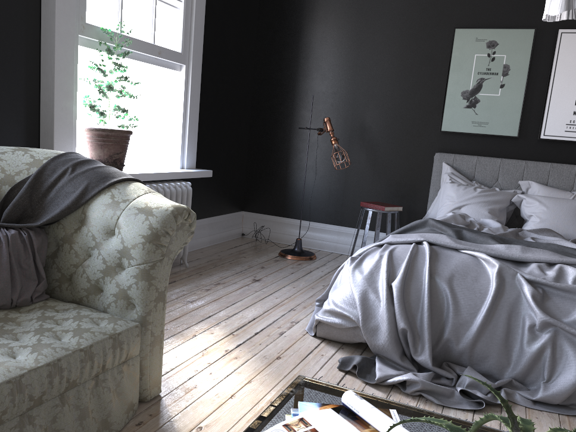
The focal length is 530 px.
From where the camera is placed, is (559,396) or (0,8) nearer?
(559,396)

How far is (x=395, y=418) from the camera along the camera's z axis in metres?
1.31

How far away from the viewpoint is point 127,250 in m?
2.43

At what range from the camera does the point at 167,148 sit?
5.35 metres

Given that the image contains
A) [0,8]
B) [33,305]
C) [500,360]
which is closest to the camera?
[33,305]

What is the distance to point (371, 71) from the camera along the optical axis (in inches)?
237

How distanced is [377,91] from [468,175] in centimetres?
139

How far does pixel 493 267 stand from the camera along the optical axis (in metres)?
3.23

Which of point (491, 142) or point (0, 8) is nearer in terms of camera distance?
point (0, 8)

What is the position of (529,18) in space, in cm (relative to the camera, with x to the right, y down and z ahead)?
(241, -197, 536)

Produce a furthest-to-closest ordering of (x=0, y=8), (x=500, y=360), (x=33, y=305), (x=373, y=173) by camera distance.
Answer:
(x=373, y=173), (x=0, y=8), (x=500, y=360), (x=33, y=305)

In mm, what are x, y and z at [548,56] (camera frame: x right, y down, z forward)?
(2589, -1577, 5322)

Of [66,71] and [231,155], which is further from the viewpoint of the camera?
[231,155]

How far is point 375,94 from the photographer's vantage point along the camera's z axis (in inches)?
237

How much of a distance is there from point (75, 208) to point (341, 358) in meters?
1.70

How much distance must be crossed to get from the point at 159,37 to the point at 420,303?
323 cm

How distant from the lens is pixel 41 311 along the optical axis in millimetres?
2321

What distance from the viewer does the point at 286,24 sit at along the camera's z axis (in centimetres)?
635

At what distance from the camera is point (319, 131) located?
5.56 m

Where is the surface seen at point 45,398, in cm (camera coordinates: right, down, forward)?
(-90, 68, 192)

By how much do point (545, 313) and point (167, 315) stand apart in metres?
2.41

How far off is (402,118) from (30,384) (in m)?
4.93

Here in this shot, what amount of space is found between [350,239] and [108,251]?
13.5 feet
